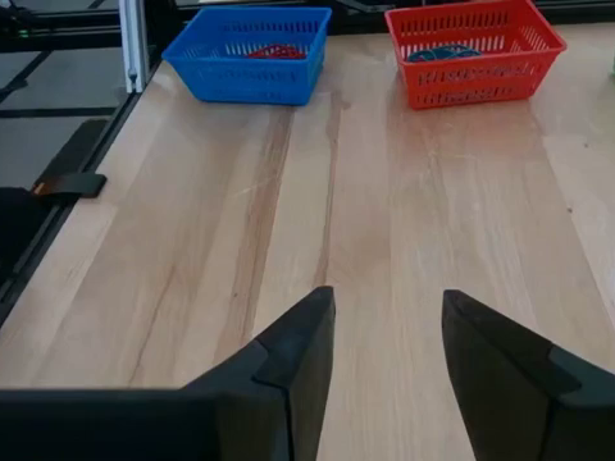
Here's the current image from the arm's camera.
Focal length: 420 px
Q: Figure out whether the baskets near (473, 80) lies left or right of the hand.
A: Right
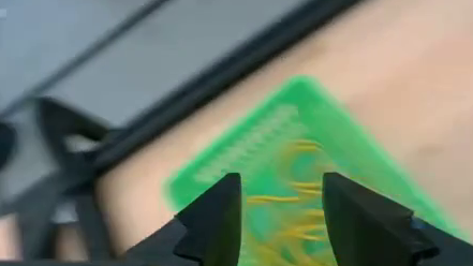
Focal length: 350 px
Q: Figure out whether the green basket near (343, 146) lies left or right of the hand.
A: Right
